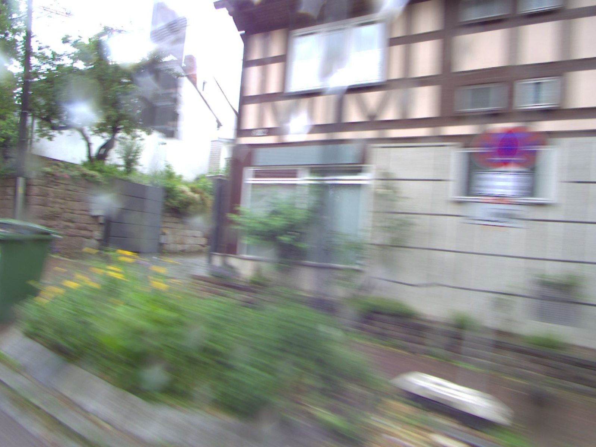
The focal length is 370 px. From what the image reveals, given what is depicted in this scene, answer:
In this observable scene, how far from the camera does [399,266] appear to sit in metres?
6.23

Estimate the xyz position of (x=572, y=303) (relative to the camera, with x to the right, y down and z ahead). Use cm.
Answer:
(369, 104, 508)

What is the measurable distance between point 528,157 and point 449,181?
258cm

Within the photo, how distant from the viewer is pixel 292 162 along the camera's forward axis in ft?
23.3

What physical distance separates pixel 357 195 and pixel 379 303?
79.4 inches

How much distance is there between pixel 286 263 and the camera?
6.65 meters

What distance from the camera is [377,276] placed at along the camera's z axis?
19.9 ft

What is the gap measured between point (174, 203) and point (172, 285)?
6.23 m

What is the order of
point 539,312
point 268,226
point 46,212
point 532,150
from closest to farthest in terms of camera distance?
point 532,150 → point 539,312 → point 268,226 → point 46,212

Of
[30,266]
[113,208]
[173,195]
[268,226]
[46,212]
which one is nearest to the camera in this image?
[30,266]

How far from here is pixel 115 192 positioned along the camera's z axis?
11.3 meters

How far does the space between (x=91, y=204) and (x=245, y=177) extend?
6.28 metres

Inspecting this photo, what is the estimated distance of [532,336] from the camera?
16.8 feet

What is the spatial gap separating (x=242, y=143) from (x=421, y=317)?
185 inches

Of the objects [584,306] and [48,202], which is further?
[48,202]

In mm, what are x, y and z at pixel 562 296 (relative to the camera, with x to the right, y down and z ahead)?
(3731, 992, 5336)

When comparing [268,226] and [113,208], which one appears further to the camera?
[113,208]

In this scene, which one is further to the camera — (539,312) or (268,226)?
(268,226)

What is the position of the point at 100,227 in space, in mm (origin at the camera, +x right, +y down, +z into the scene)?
(-6239, 109, 11313)

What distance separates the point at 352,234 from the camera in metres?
6.72

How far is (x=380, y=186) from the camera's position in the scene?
6.41 metres

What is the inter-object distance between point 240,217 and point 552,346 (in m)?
5.33

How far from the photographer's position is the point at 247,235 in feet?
24.8
